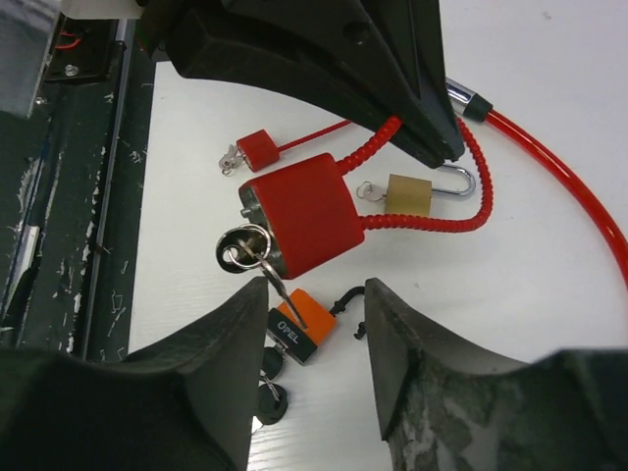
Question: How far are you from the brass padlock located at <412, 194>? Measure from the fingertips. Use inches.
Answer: 8.8 in

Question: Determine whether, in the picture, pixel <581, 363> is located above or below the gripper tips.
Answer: Below

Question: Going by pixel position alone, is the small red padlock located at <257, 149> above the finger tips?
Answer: Yes

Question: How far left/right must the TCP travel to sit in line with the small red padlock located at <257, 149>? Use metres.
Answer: Left: 0.057 m

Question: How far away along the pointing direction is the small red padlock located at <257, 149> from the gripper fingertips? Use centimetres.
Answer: 22.0 cm

